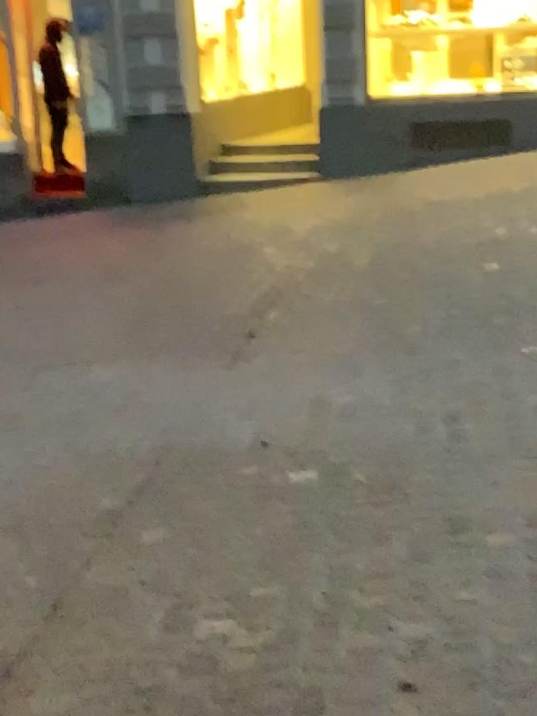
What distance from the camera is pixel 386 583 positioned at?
11.1ft

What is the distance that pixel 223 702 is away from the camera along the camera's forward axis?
2876mm

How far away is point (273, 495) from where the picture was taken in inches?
167

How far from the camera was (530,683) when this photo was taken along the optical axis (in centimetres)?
272

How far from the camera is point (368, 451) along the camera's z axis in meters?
4.55
